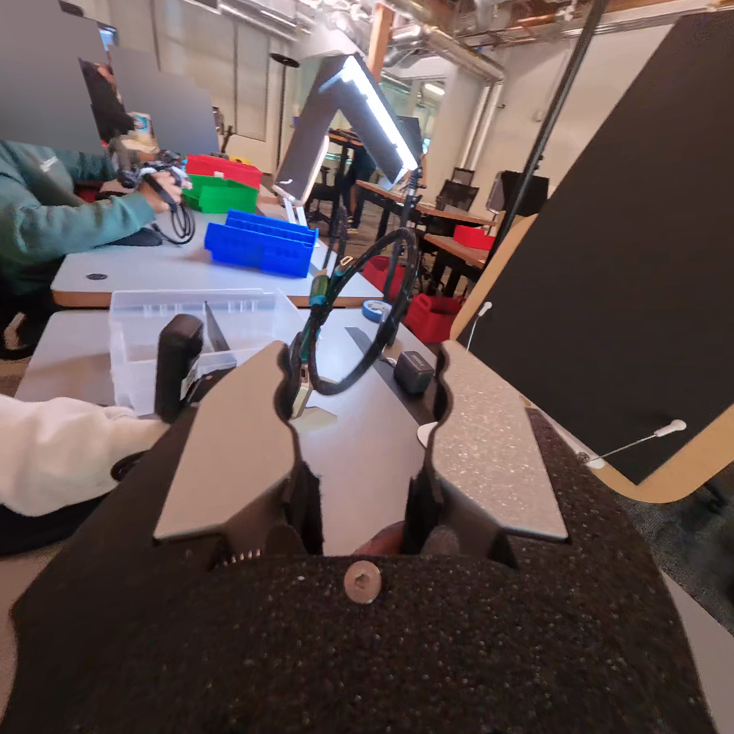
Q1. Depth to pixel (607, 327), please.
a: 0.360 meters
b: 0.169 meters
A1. a

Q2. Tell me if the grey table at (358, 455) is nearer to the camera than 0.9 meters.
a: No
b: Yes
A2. b

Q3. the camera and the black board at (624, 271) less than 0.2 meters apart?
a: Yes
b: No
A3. b

